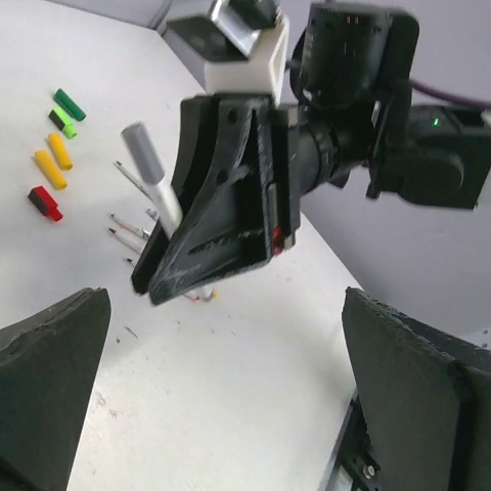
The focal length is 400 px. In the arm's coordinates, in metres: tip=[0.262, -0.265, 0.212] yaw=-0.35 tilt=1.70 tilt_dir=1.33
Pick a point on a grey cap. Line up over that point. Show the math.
Grey cap: pixel (135, 135)
Going straight down, the gripper lands at: (31, 457)
Error right in the image: about -0.051 m, ignoring height (the point only appears right of the landing spot because of the viewpoint)
Error up in the image: about 0.081 m
Image right, in the arm's axes = (cos(yaw), sin(yaw)) = (cos(-0.35), sin(-0.35)) = (0.939, -0.343)
Image up, in the arm's axes = (-sin(yaw), cos(yaw)) = (0.343, 0.939)
Move = error right * image right + error up * image up = -0.051 * (0.939, -0.343) + 0.081 * (0.343, 0.939) = (-0.020, 0.094) m
New position = tip + move = (0.262, -0.265) + (-0.020, 0.094) = (0.242, -0.171) m
Distance to move = sqrt((-0.020)^2 + 0.094^2) = 0.096 m
Lined up to begin with (within 0.02 m)? 0.096 >= 0.02, so no
